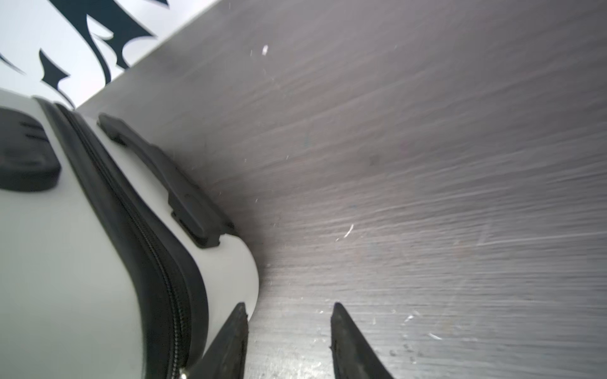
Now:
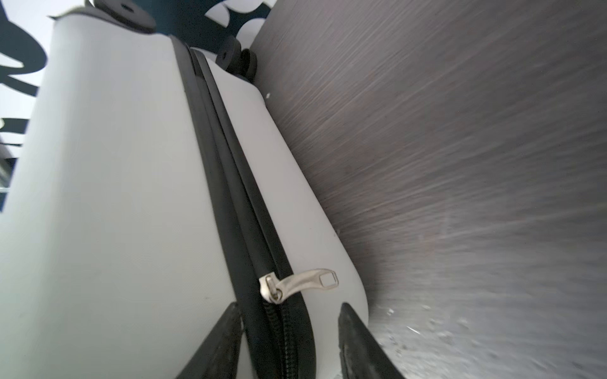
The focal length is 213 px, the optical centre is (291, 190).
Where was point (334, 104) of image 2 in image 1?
[365, 82]
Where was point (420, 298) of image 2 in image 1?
[447, 304]
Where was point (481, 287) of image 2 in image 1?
[516, 295]
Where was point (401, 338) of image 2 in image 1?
[419, 345]
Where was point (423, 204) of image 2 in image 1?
[464, 209]
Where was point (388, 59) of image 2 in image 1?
[442, 52]
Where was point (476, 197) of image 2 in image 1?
[522, 209]
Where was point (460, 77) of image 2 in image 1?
[521, 91]
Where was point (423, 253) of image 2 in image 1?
[457, 258]
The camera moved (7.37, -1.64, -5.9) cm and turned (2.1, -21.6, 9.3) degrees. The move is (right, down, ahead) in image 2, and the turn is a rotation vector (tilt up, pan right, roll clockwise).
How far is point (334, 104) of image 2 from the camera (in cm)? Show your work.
In image 1: (365, 82)
Lens distortion: small, but non-square pixels can throw off triangulation
Depth ~ 21.8 cm
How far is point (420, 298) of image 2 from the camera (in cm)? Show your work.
In image 1: (447, 304)
Lens distortion: small, but non-square pixels can throw off triangulation
Depth ~ 15.2 cm
